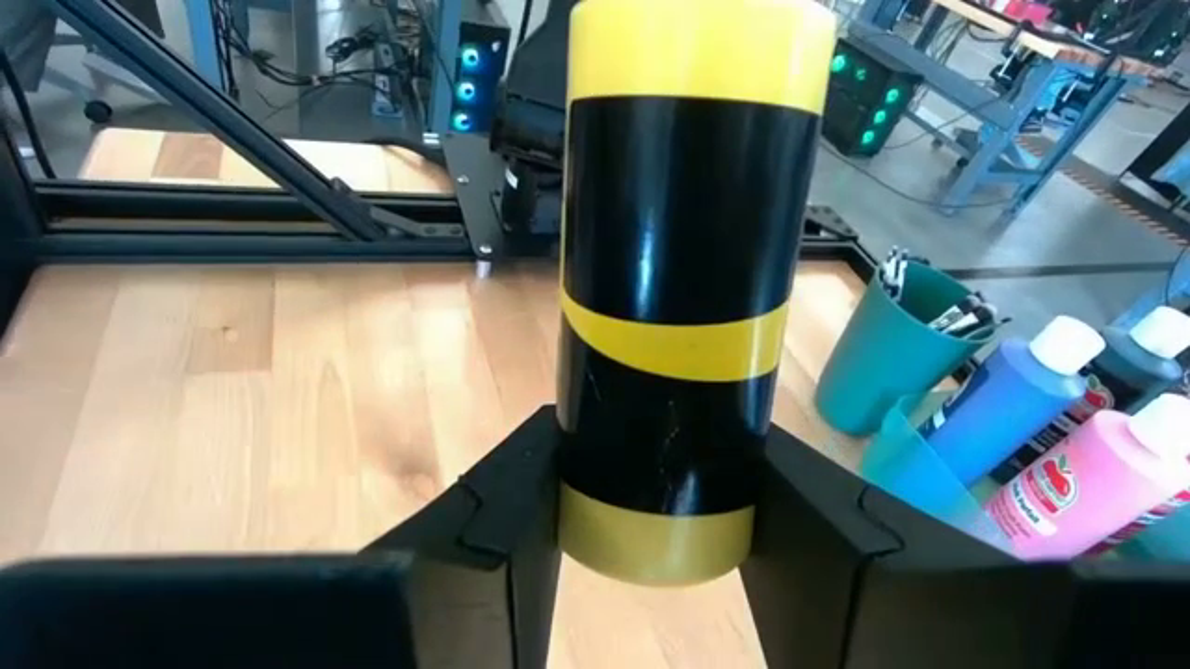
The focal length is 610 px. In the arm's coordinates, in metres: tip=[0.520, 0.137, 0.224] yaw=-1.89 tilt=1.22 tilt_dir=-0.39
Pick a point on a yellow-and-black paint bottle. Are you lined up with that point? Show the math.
Yellow-and-black paint bottle: at (677, 279)
Where the gripper would land if it went straight down: (650, 433)
Gap right in the image ≈ -0.008 m, ignoring height (the point only appears right of the landing spot because of the viewpoint)
Gap up in the image ≈ -0.010 m, ignoring height (the point only appears above the landing spot because of the viewpoint)
Image right, in the arm's axes = (cos(yaw), sin(yaw)) = (cos(-1.89), sin(-1.89)) = (-0.314, -0.949)
Image up, in the arm's axes = (-sin(yaw), cos(yaw)) = (0.949, -0.314)
Move = gap right × image right + gap up × image up = -0.008 × (-0.314, -0.949) + (-0.010) × (0.949, -0.314) = (-0.007, 0.011) m
Target = tip + move = (0.520, 0.137) + (-0.007, 0.011) = (0.513, 0.148) m
Distance to move = √((-0.007)² + 0.011²) = 0.013 m
Lined up (within 0.02 m)? 0.013 < 0.02, so yes
